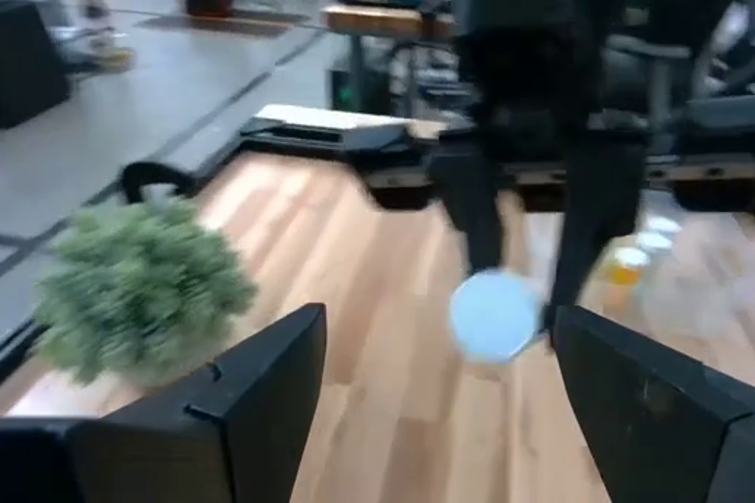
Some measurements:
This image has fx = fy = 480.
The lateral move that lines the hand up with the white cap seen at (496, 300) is 19mm to the right.
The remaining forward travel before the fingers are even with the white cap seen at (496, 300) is 41mm.
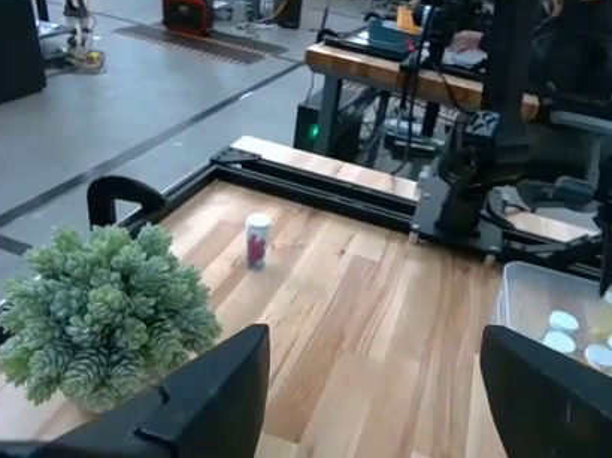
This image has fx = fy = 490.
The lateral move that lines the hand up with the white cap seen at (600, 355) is 222mm to the right.
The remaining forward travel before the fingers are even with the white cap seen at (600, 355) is 281mm.
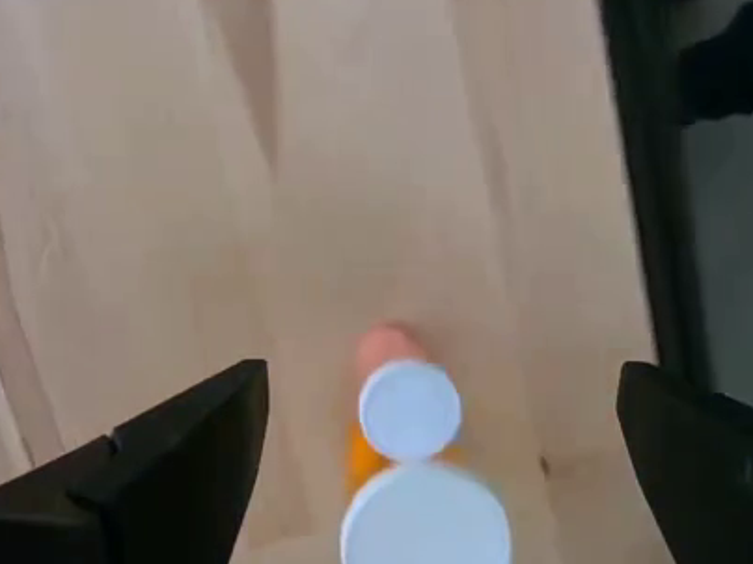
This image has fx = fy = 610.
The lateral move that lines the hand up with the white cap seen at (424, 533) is 4mm to the left.
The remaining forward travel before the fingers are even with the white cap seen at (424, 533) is 36mm.
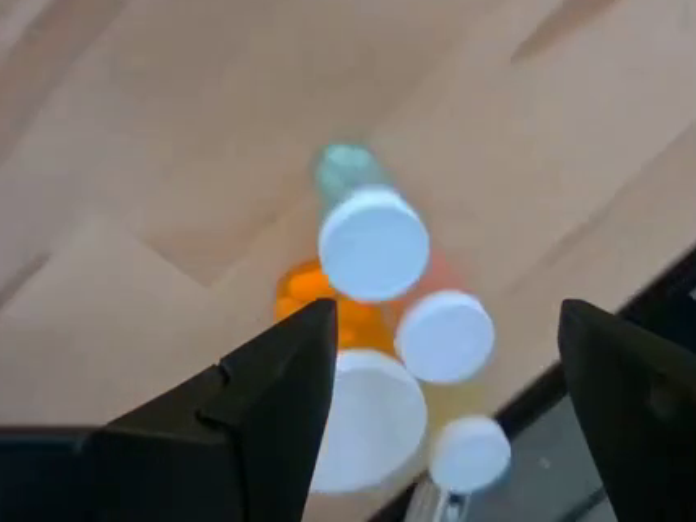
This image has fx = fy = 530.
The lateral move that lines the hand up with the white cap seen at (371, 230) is 20mm to the left.
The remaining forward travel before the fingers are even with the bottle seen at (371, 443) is 31mm.
